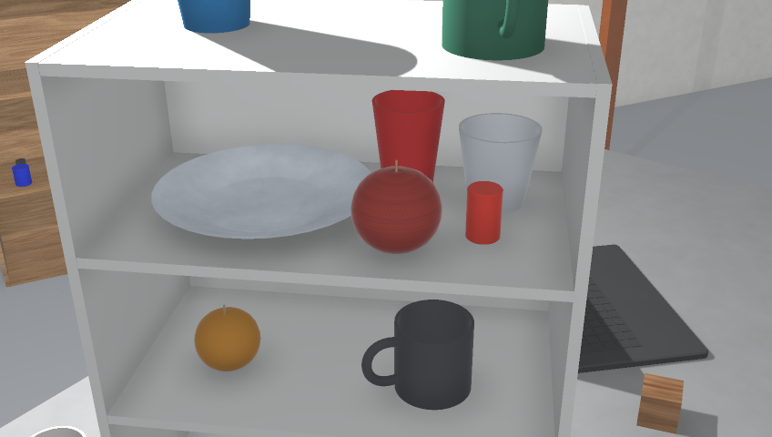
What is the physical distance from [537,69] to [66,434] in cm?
64.8

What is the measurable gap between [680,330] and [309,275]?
74.1cm

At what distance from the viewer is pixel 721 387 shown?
116.8cm

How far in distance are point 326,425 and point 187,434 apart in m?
0.320

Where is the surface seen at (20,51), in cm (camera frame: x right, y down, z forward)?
(-109.1, -49.9, 257.1)

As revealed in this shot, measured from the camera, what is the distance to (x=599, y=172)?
0.654 meters

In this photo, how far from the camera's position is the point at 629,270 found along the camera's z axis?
4.661 ft

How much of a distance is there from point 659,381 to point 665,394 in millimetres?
27

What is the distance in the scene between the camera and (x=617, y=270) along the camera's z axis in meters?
1.421

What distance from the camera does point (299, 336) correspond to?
956mm

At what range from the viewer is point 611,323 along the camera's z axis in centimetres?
128.2

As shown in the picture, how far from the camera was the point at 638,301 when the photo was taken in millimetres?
1337

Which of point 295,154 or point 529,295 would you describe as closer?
point 529,295

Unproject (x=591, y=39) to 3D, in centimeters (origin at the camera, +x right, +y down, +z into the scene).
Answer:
(17.3, -15.1, 72.8)

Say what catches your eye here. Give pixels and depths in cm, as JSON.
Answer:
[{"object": "plate", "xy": [259, 191], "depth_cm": 86.9}, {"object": "cup", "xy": [501, 157], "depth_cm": 79.3}]

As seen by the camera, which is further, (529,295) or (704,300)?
(704,300)

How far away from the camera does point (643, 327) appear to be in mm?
1275

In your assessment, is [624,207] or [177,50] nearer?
[177,50]
